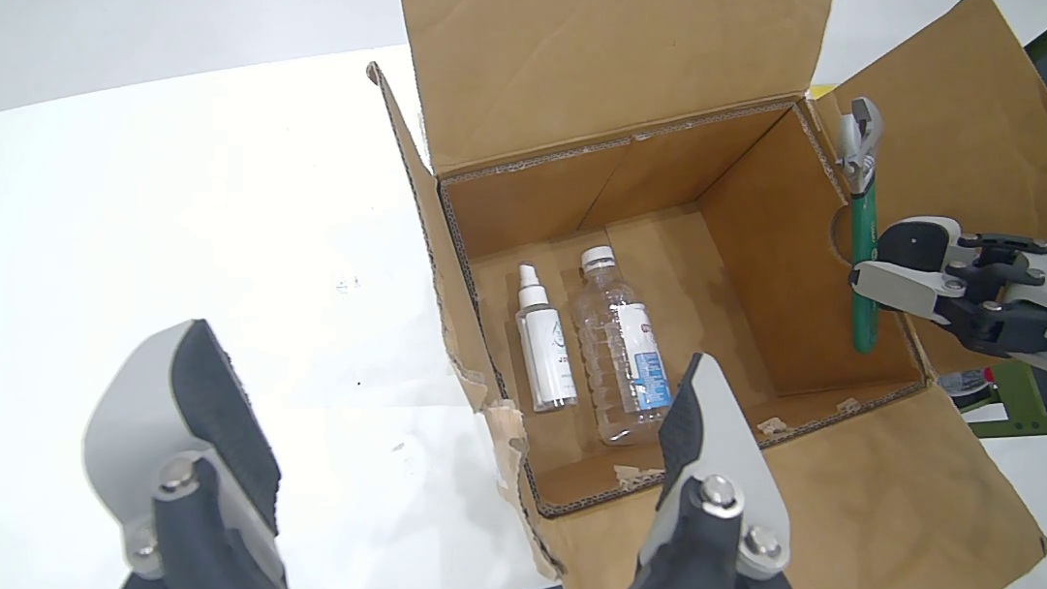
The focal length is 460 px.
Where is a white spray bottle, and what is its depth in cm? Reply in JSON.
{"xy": [543, 352], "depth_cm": 41.5}
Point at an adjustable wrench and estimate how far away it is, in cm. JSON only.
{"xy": [860, 208], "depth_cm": 31.0}
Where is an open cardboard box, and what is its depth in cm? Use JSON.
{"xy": [621, 4], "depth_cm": 27.8}
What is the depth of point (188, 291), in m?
0.454
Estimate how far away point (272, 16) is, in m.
1.253
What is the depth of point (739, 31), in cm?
30.5
